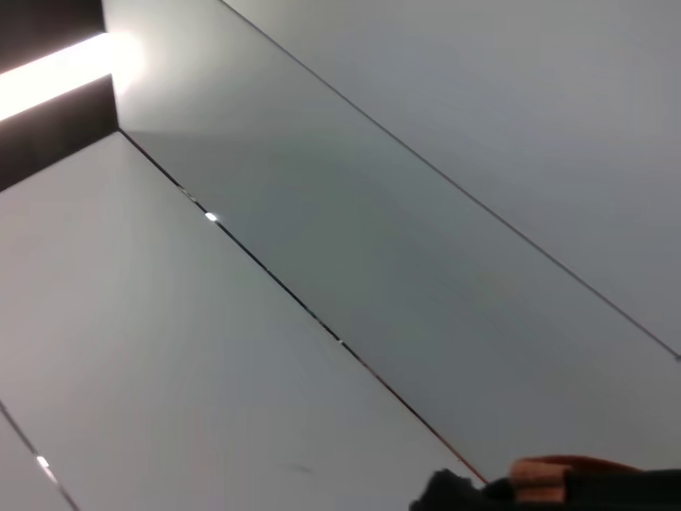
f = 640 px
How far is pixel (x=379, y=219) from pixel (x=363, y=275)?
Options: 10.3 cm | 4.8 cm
10.3 cm
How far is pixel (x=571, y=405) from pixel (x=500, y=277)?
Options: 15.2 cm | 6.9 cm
15.2 cm
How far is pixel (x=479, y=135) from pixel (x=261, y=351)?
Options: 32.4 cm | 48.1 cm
48.1 cm
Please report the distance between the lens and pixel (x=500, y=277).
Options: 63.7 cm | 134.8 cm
63.7 cm
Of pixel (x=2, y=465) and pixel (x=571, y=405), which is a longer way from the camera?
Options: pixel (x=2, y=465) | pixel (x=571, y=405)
pixel (x=2, y=465)
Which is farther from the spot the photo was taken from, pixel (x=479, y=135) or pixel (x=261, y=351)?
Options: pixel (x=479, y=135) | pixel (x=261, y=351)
pixel (x=261, y=351)
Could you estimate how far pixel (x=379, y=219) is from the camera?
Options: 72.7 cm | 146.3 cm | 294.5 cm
72.7 cm
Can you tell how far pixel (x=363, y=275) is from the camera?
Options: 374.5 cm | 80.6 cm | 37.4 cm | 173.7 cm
80.6 cm
